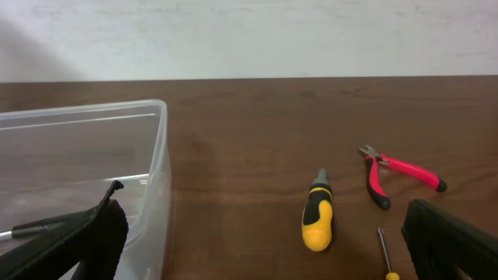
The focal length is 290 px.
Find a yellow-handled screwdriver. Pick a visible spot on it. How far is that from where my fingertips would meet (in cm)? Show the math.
Where the fingertips would meet: pixel (261, 224), depth ≈ 9.5 cm
Yellow-handled screwdriver: pixel (317, 211), depth ≈ 27.3 cm
Forward = object depth − fingertip depth = 27.3 − 9.5 = 17.8 cm
Right of the fingertips ≈ 5.2 cm
Down from the fingertips ≈ 5.3 cm
Straight-line distance = √(forward² + right² + down²) = √(17.8² + 5.2² + 5.3²) = 19.3 cm
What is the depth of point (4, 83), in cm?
60.9
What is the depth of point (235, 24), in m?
0.553
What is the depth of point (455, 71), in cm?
61.2
